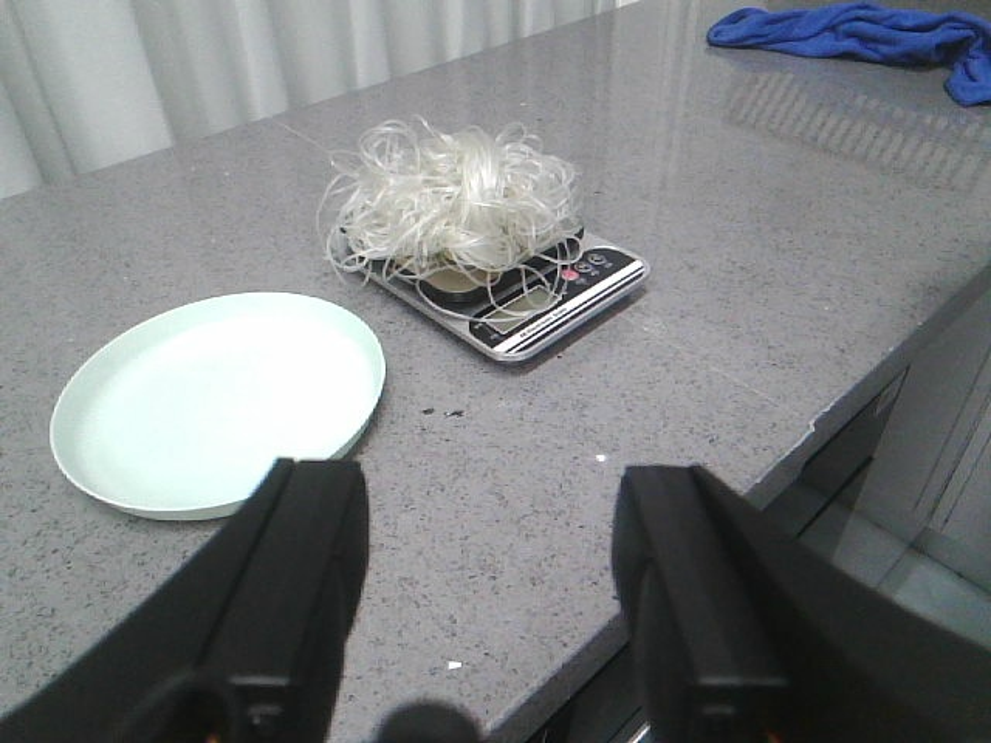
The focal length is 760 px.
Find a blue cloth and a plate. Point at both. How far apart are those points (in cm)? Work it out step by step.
Blue cloth: at (869, 31), depth ~ 91.0 cm
Plate: at (177, 417), depth ~ 44.3 cm
Gap across the image ~ 75.0 cm
Depth gap = 91.0 - 44.3 = 46.7 cm
Total distance = sqrt(gap across the image**2 + depth gap**2) = sqrt(75.0**2 + 46.7**2) = 88.4 cm
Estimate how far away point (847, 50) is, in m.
0.913
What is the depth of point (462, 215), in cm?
46.4
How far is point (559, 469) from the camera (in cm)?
40.9
